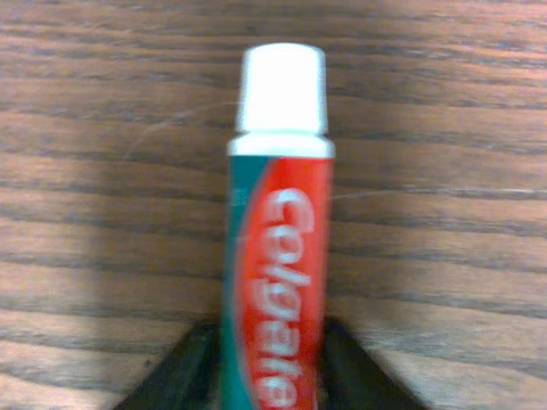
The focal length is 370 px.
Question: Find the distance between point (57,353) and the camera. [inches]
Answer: 4 in

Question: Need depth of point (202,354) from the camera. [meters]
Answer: 0.08 m

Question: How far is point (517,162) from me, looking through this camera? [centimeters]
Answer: 10 cm

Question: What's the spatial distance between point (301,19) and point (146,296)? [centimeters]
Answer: 9 cm

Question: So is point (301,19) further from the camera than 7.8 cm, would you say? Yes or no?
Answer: Yes

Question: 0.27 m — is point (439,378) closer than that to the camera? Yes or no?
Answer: Yes

